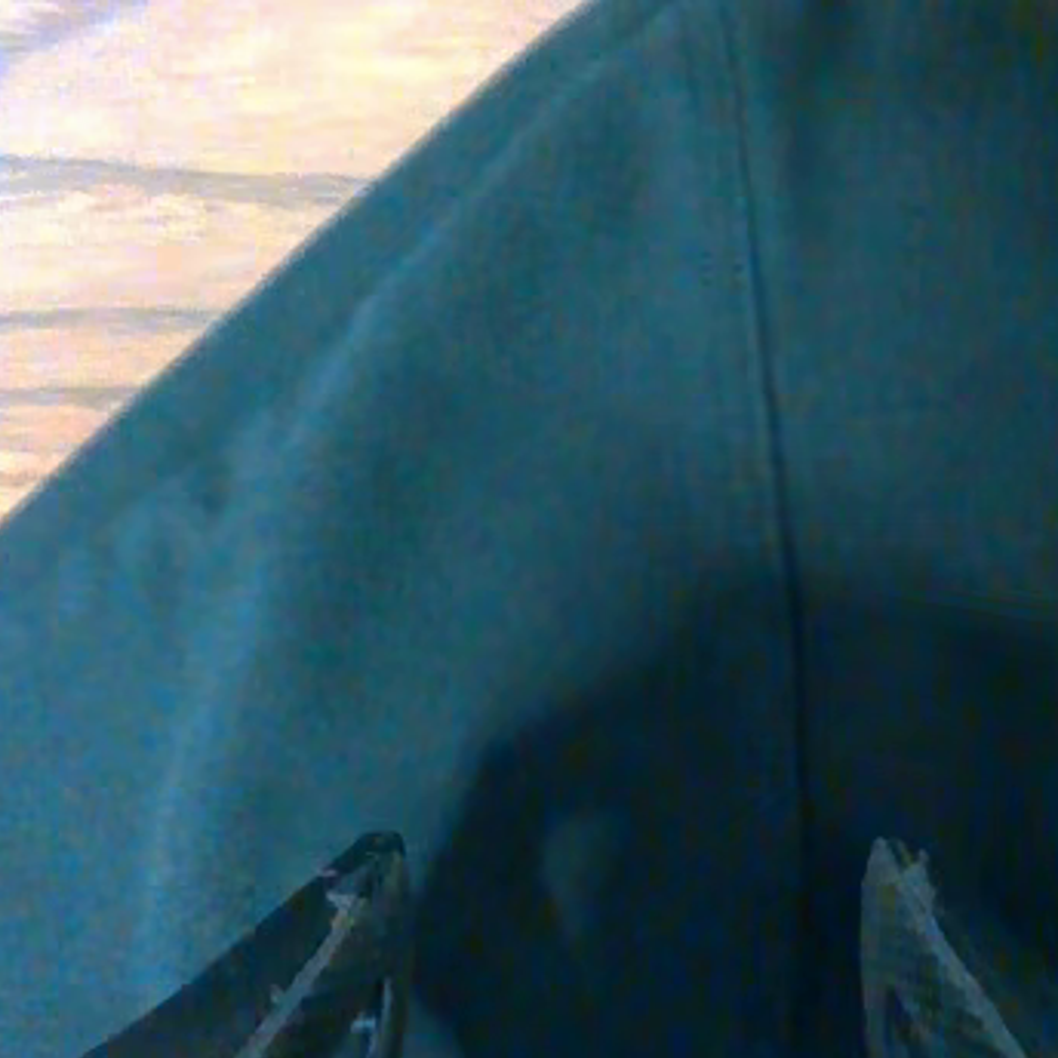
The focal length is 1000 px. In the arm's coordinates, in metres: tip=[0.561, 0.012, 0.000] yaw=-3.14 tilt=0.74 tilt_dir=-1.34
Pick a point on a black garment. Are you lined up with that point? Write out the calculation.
Black garment: pixel (911, 435)
Where the gripper would land, going straight down: (663, 908)
Offset right in the picture ≈ 0.029 m
Offset up in the picture ≈ 0.051 m
Picture right, in the arm's axes = (cos(yaw), sin(yaw)) = (cos(-3.14), sin(-3.14)) = (-1.000, -0.002)
Picture up, in the arm's axes = (-sin(yaw), cos(yaw)) = (0.002, -1.000)
Move = offset right × picture right + offset up × picture up = 0.029 × (-1.000, -0.002) + 0.051 × (0.002, -1.000) = (-0.029, -0.051) m
New position = tip + move = (0.561, 0.012) + (-0.029, -0.051) = (0.532, -0.039) m
Length of the move = √((-0.029)² + (-0.051)²) = 0.059 m
Lined up (within 0.02 m)? 0.059 ≥ 0.02, so no
